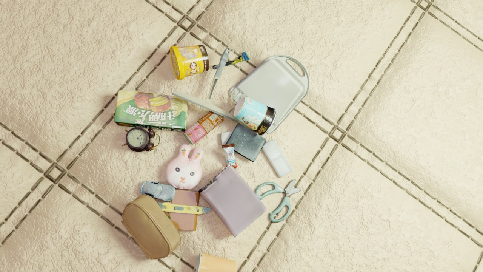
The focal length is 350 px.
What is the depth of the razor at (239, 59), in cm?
129.2
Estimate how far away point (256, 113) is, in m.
1.131
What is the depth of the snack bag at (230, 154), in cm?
120.0
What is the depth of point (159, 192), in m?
1.129
